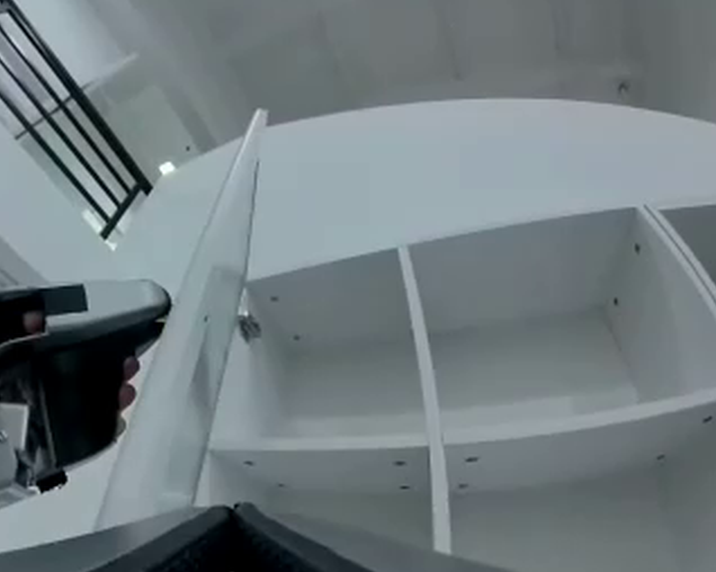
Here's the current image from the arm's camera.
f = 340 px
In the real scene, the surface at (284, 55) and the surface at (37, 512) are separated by 15.2 feet, point to point.
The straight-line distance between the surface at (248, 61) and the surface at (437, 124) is 10.8 feet.
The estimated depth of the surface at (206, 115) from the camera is 11.1 feet.
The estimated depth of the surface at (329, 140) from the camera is 5.5 feet.
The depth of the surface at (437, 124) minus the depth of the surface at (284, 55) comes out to -7.1 feet.
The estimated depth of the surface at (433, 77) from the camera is 13.3 feet.
